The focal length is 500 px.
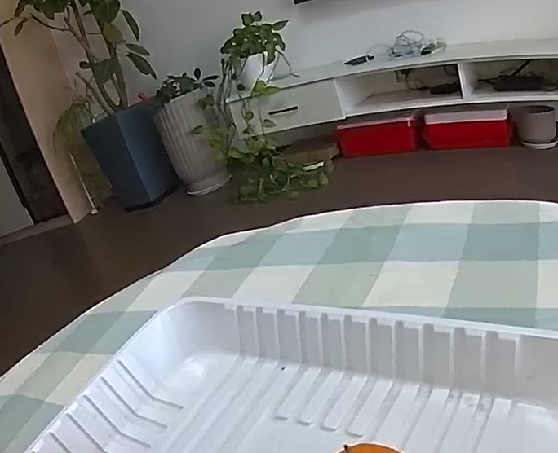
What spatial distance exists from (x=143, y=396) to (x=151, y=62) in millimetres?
2628

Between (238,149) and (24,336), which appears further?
(238,149)

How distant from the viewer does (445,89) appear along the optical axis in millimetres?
2029

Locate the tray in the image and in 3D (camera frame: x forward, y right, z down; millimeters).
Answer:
[540,382], at (195, 117, 66)

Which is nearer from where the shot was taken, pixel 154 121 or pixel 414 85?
pixel 414 85

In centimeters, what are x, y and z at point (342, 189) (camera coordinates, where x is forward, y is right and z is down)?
(196.5, 24.1, -14.8)

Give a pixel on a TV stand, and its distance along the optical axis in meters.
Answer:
(458, 81), 1.988 meters

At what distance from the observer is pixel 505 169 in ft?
5.579

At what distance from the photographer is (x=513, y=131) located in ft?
6.282

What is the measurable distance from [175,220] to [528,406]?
87.95 inches

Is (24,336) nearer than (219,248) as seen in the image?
No

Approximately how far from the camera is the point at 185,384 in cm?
30.9

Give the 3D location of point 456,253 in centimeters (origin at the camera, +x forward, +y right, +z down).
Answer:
(35.1, 12.8, 1.7)

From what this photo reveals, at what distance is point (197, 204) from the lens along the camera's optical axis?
2.467 metres

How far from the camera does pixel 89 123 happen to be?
2.870m

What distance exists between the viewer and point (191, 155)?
97.55 inches

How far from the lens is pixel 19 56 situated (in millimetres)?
2748

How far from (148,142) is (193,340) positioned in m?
2.421

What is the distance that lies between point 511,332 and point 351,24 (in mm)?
2171
